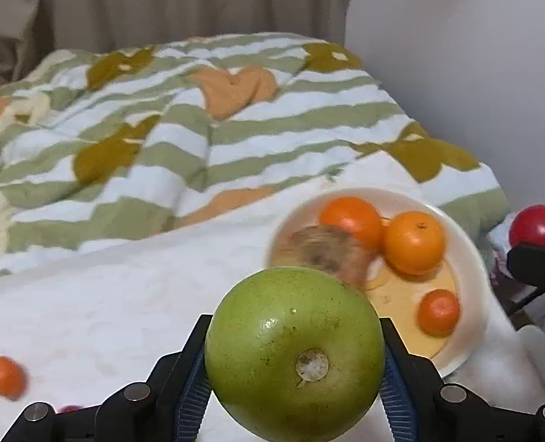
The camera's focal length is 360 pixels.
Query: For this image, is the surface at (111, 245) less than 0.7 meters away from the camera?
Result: Yes
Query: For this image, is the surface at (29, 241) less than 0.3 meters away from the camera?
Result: No
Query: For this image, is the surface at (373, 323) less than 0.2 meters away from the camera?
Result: Yes
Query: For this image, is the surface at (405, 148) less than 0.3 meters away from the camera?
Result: No
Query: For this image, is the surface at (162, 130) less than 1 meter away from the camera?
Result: Yes
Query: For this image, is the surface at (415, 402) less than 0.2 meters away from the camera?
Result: Yes
